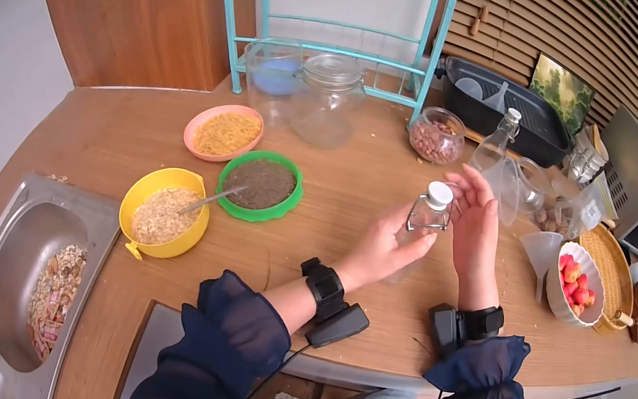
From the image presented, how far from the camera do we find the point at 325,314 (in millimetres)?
299

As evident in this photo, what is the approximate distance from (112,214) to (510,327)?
64.9 centimetres

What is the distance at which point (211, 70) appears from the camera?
0.560 meters

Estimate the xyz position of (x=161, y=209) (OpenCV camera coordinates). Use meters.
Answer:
(-0.216, 0.009, 0.355)

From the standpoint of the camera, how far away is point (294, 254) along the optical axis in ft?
1.233

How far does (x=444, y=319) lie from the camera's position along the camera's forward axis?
0.955ft

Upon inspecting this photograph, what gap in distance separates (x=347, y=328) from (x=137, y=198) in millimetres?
335

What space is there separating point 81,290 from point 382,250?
411 mm

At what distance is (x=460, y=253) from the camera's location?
1.034 feet

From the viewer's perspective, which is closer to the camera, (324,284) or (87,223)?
(324,284)

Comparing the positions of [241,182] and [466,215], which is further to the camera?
[241,182]

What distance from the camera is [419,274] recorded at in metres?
0.375

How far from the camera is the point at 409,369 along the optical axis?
0.975ft

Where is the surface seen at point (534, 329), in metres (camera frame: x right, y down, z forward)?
(0.356, 0.199, 0.333)

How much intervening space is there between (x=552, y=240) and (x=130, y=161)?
76.0 cm

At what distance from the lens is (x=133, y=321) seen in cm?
28.9

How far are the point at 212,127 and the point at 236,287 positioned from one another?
31.2 centimetres

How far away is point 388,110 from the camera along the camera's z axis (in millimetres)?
601

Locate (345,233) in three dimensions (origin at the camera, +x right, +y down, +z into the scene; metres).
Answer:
(0.038, 0.048, 0.402)

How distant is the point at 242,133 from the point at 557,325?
2.139 ft
